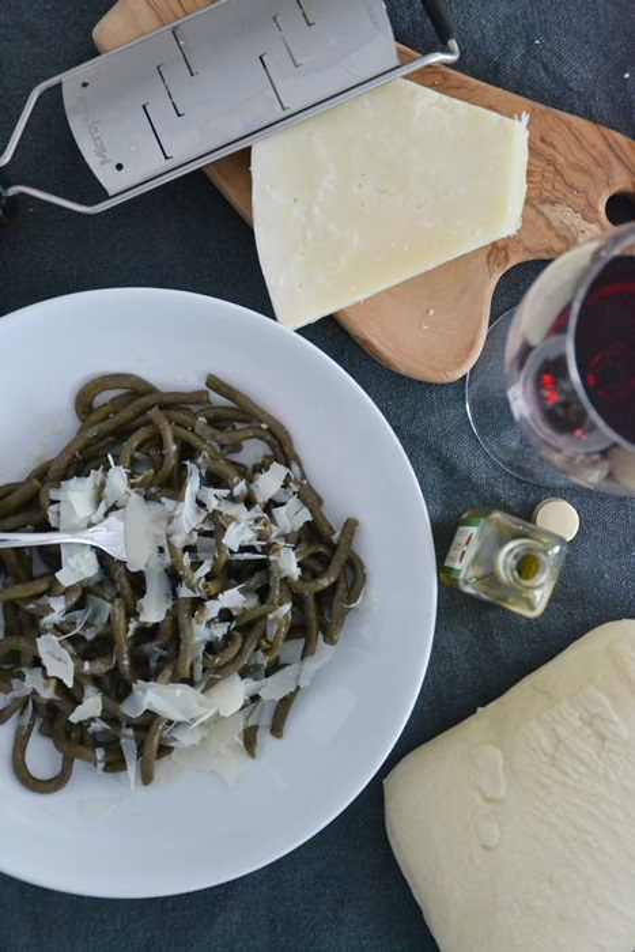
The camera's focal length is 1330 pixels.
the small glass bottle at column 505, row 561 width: 1.5 inches
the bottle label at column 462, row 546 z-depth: 22.7 inches
